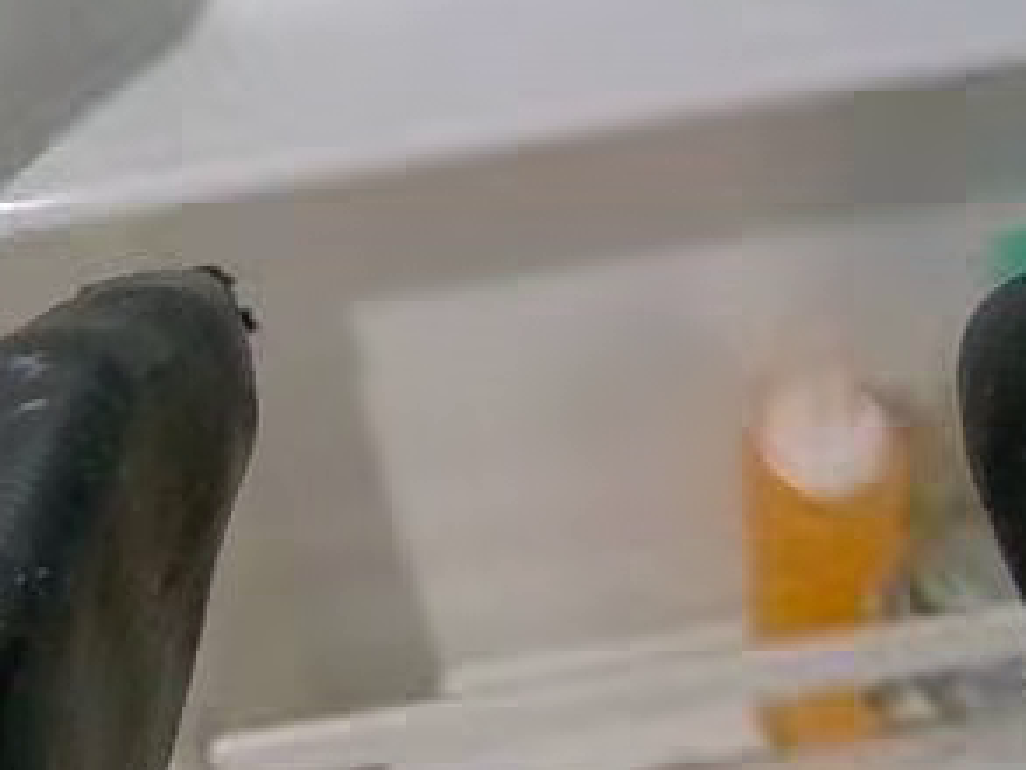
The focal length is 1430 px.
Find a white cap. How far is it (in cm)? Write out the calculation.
Pixel: (824, 435)
Opposite edges: (758, 435), (894, 435)
Size in pixels = 894 - 758 = 136 px
Physical size ≈ 4.4 cm
Depth = focal length · physical size / size in pixels = 1430 · 4.4 / 136 = 46.3 cm
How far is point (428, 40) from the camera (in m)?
0.34
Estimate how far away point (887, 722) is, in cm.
51.5
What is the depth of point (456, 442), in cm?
48.1
